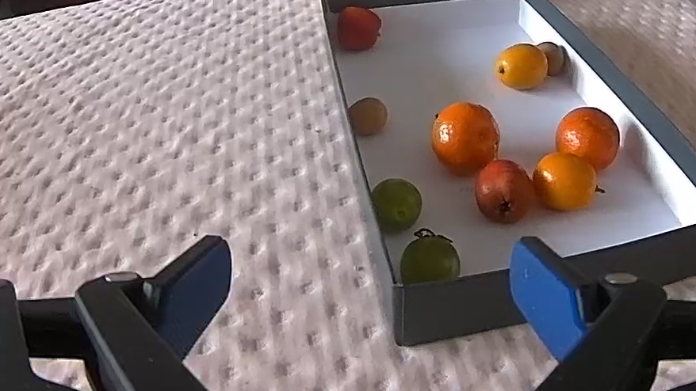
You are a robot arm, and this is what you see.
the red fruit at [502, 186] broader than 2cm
yes
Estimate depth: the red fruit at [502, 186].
28.9cm
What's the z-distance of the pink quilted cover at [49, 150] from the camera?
37.3cm
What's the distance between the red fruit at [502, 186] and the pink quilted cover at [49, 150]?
30.4cm
